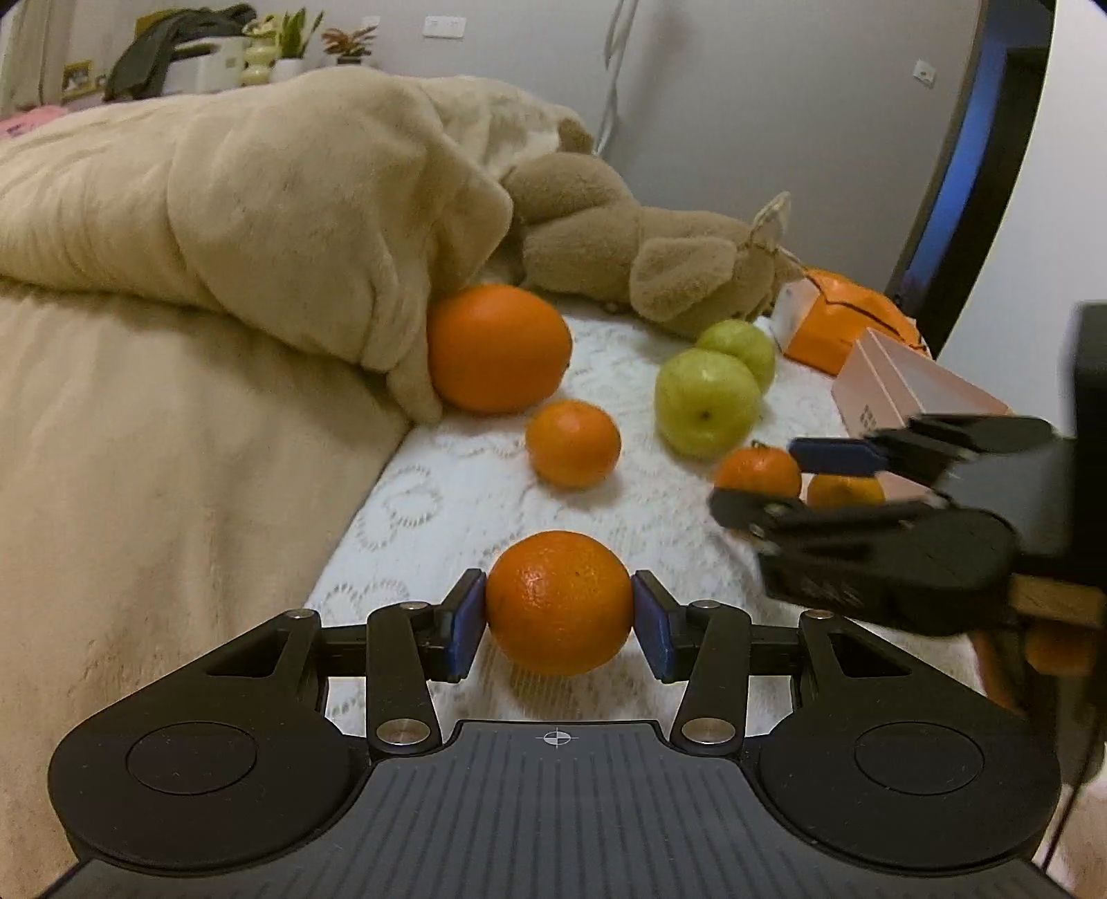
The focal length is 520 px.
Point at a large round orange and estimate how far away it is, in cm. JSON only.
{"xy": [559, 604], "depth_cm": 12.7}
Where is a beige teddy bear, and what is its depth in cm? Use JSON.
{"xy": [685, 270], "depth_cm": 32.9}
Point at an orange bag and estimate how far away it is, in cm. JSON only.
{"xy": [847, 307], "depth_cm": 39.5}
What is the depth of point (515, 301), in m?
0.25
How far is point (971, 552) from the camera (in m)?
0.11
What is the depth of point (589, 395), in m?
0.31
